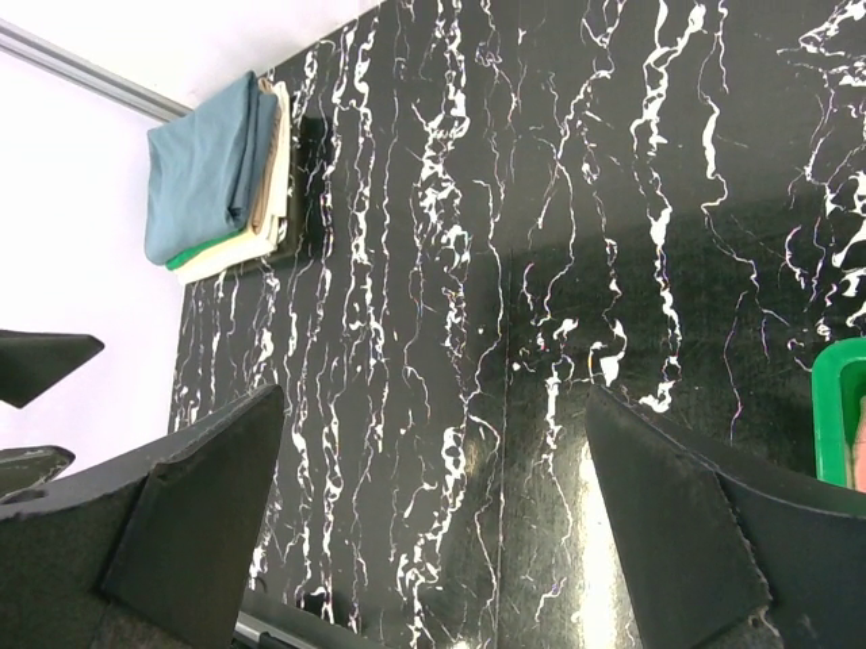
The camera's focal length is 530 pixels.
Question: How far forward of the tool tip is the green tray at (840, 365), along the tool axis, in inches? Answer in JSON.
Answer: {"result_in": 2.8}

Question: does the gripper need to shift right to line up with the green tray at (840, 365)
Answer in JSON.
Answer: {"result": true}

